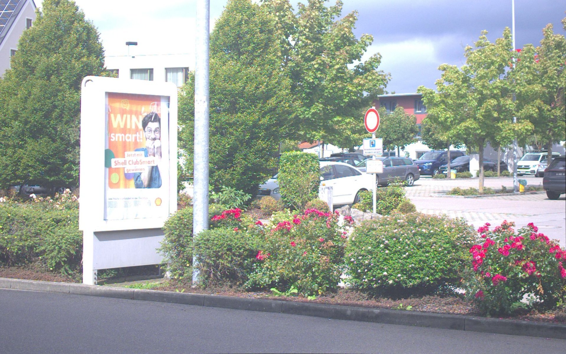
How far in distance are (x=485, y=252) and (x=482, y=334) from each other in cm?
75

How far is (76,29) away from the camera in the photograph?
3351cm

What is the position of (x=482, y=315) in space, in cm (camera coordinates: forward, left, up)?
(986, -197, -137)

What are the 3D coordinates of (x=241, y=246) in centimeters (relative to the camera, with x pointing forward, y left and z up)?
(1154, 45, -83)

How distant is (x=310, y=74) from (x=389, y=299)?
1977 centimetres

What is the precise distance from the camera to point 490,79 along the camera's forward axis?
3828 cm

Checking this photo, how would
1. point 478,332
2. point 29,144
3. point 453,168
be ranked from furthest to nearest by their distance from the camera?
point 453,168 → point 29,144 → point 478,332

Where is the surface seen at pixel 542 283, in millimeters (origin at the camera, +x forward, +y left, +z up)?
(9276, -2405, -999)

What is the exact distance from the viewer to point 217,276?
11.7 metres

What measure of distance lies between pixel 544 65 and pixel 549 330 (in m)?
32.3

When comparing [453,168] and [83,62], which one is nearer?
[83,62]

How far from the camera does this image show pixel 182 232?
12.7 metres

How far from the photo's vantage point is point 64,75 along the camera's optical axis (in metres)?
32.4

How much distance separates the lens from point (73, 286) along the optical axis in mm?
12023

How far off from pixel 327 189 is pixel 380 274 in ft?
53.5

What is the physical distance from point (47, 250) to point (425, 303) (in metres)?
5.84

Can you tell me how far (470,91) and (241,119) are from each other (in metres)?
14.1

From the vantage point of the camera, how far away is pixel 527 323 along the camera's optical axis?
30.5ft

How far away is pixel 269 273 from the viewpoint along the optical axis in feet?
38.5

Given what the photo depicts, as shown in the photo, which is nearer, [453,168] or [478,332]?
[478,332]

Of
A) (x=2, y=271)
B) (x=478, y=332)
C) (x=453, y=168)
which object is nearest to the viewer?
(x=478, y=332)

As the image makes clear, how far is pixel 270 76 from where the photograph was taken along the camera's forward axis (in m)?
26.8

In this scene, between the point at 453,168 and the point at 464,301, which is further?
the point at 453,168
